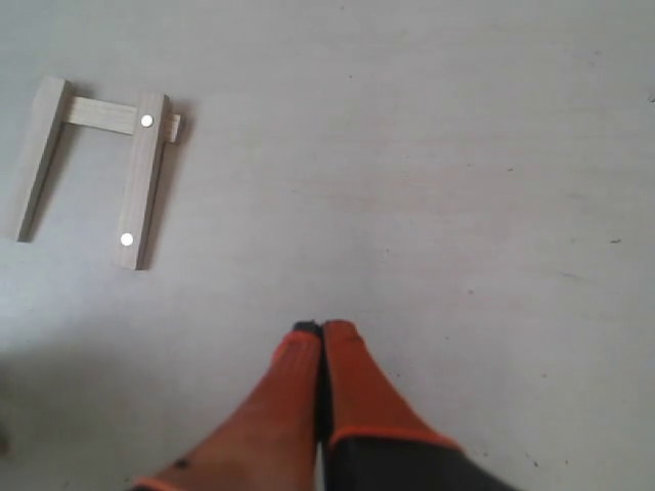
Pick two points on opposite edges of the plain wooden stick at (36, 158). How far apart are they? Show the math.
Physical size ≈ 2.0 cm
Edges: (21, 154), (49, 162)
Apparent size = √((49 − 21)² + (162 − 154)²) = 29 px
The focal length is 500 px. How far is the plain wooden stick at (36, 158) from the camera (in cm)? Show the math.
Depth = focal length × physical size / apparent size = 500 × 2.0 / 29 = 34.5 cm
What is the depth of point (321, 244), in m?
0.29
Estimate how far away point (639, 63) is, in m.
0.27
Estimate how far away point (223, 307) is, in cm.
29.9
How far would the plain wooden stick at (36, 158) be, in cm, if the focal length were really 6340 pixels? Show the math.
Depth = focal length × physical size / apparent size = 6340 × 2.0 / 29 = 437.2 cm
